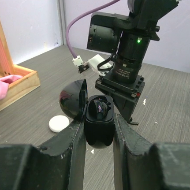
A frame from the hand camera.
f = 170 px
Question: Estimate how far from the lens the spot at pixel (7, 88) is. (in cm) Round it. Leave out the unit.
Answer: 48

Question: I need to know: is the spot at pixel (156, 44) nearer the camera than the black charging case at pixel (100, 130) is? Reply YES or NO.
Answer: NO

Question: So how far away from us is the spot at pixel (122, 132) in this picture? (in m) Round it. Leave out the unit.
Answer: 0.10

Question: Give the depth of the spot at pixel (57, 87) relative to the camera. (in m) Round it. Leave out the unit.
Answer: 0.58

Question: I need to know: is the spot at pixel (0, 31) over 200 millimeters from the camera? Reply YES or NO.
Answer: YES

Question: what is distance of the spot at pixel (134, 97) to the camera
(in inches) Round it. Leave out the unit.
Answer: 14

